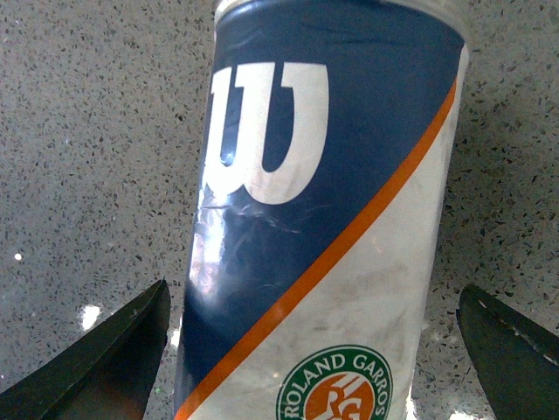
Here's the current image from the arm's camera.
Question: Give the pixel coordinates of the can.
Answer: <324, 211>

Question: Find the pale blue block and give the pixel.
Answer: Not in this picture

